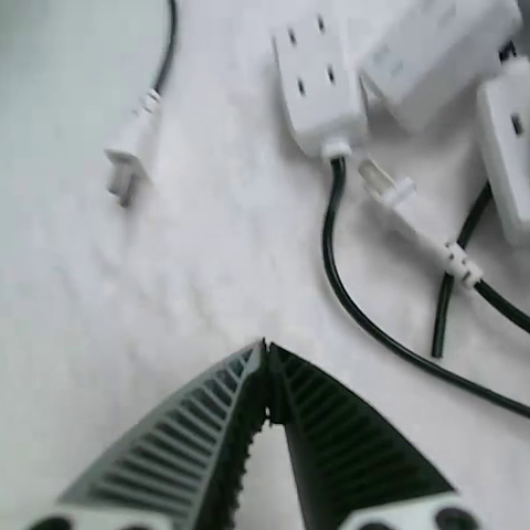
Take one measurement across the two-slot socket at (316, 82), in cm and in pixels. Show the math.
Actual size ~ 2.5 cm
Edges: (282, 91), (357, 72)
Apparent size = sqrt((357 - 282)**2 + (91 - 72)**2) = 77 px
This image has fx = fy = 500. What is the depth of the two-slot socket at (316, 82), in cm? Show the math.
Depth = focal length * actual size / apparent size = 500 * 2.5 / 77 = 16.2 cm
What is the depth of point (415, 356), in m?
0.152
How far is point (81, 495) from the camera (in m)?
0.085
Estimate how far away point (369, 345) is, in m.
0.159
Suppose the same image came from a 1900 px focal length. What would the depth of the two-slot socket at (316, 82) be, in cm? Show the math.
Depth = focal length * actual size / apparent size = 1900 * 2.5 / 77 = 61.7 cm
